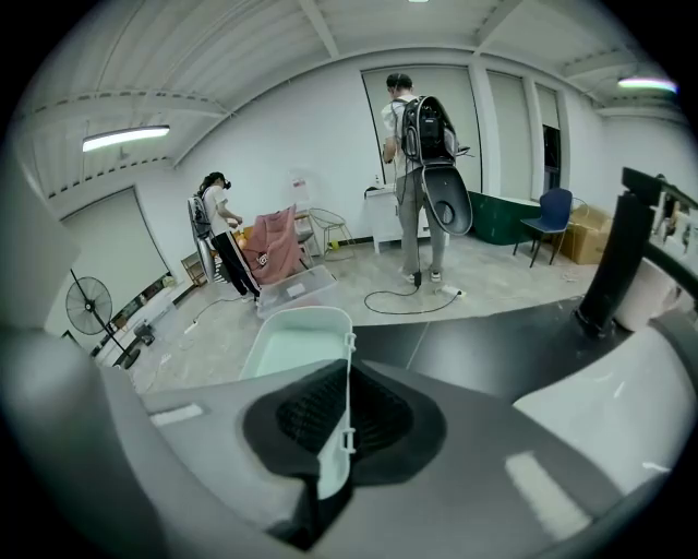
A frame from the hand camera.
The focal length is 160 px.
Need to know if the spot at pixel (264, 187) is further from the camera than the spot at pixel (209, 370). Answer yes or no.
Yes
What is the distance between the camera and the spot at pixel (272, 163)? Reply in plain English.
Looks like 6.9 feet.
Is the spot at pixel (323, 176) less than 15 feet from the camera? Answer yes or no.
Yes
